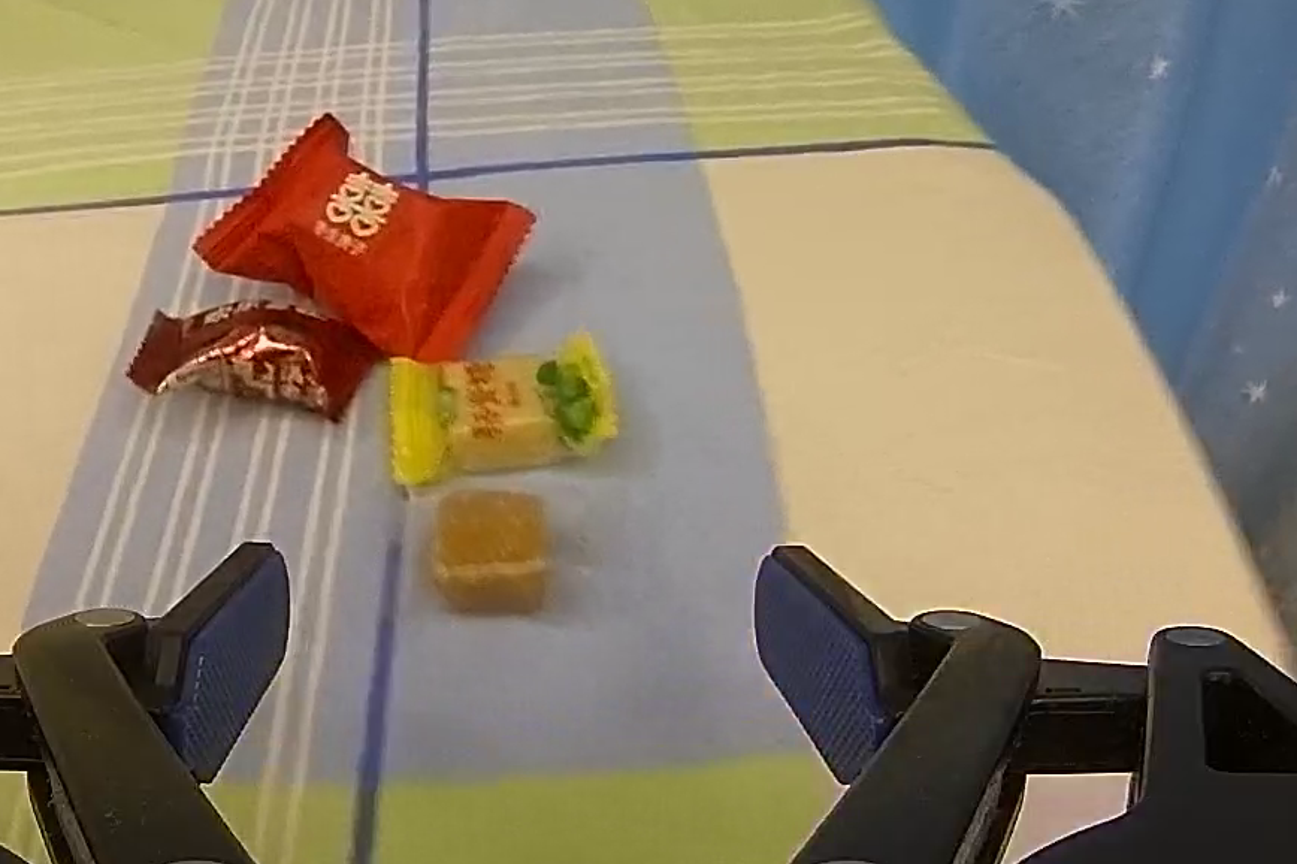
Once the picture is rotated 180 degrees, which would have the smaller top-origin y pixel value, the red packet near (411, 266) or the yellow wrapper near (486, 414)?
The yellow wrapper
To bring the small dark red candy near (278, 353) to the middle of the view, should the viewport pan right or left?
Left
If the yellow wrapper stays put and the small dark red candy near (278, 353) is nudged so they touch, which way is the small dark red candy near (278, 353) nudged, left or right, as the camera sees it?
Right
